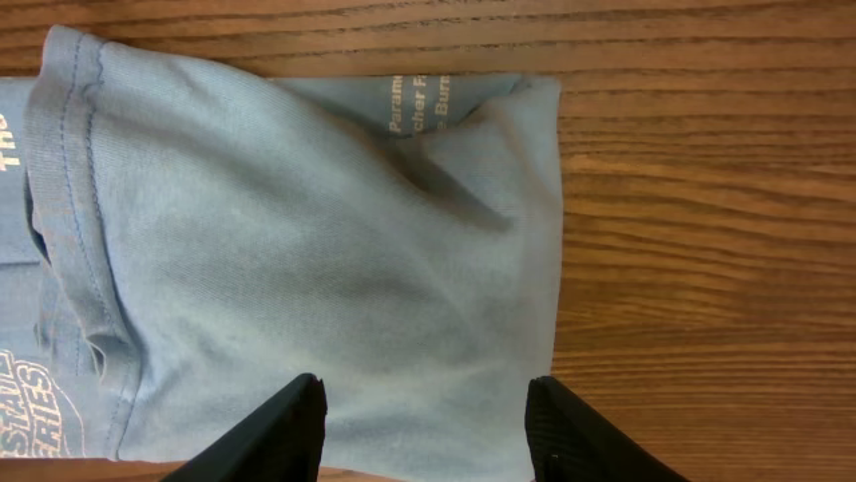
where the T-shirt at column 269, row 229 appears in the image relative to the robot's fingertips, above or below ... above
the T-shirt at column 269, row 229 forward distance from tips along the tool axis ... 0.091 m
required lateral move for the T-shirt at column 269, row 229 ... left
